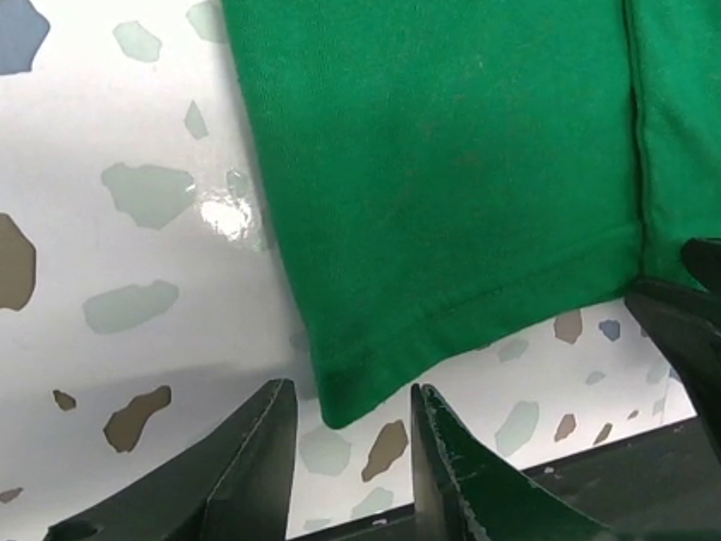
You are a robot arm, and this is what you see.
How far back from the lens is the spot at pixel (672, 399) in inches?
9.9
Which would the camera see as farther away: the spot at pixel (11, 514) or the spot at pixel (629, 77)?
spot at pixel (629, 77)
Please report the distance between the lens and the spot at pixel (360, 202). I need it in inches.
6.4
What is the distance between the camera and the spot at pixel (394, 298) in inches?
6.8
